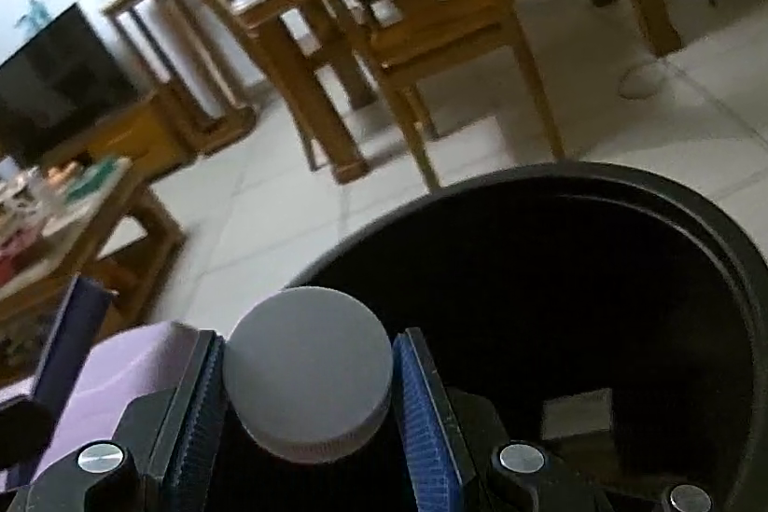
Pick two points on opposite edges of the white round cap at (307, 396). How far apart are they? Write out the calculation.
Actual size: about 3.6 cm
Endpoints: (307, 287), (307, 463)
Apparent size = 463 - 287 = 176 px
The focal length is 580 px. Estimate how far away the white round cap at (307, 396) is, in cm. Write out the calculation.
Depth = focal length * actual size / apparent size = 580 * 3.6 / 176 = 11.9 cm
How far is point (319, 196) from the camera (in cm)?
225.0
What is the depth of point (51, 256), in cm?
191.9
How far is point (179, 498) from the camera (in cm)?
7.4
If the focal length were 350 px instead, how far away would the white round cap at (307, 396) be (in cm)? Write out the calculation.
Depth = focal length * actual size / apparent size = 350 * 3.6 / 176 = 7.2 cm
